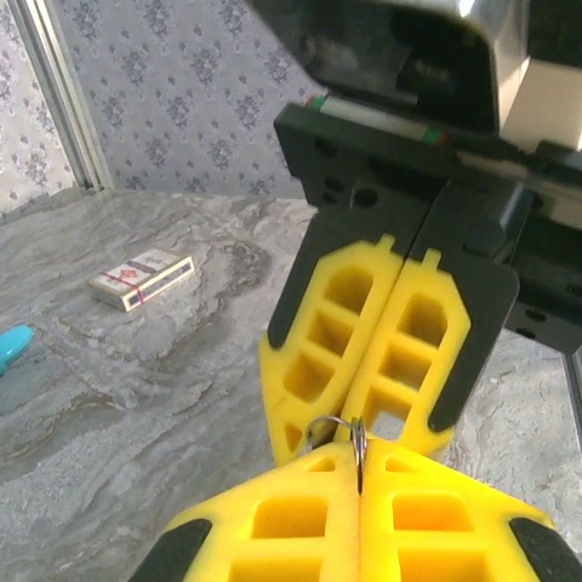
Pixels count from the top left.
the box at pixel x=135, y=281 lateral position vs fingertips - 22 cm left
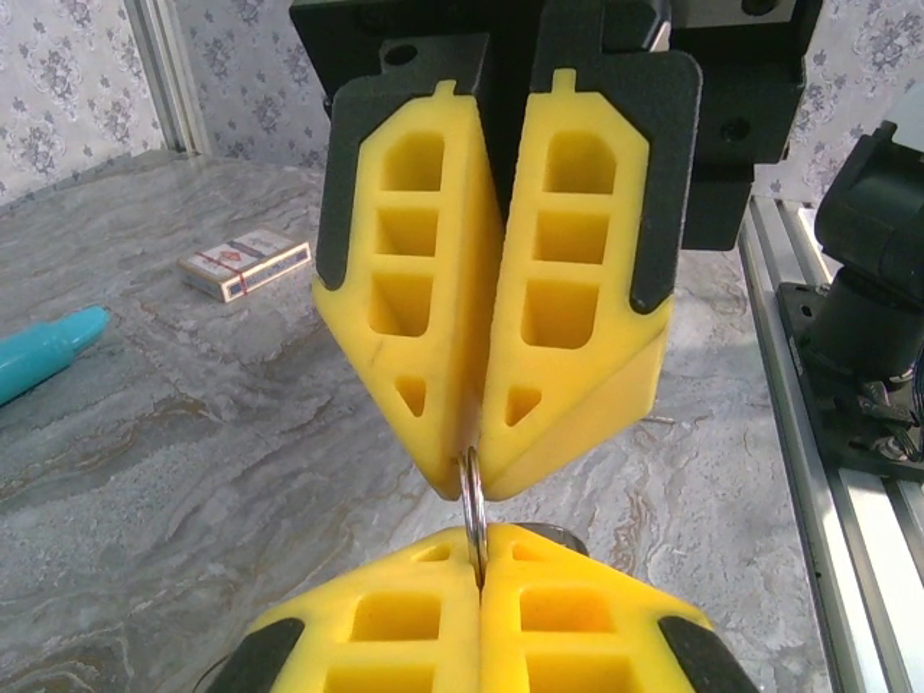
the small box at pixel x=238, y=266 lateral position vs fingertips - 19 cm left
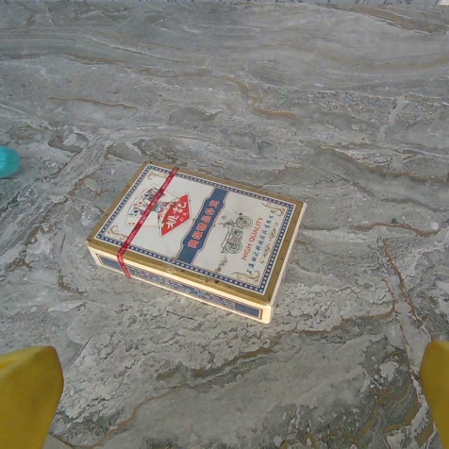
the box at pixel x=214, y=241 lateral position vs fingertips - 1 cm left
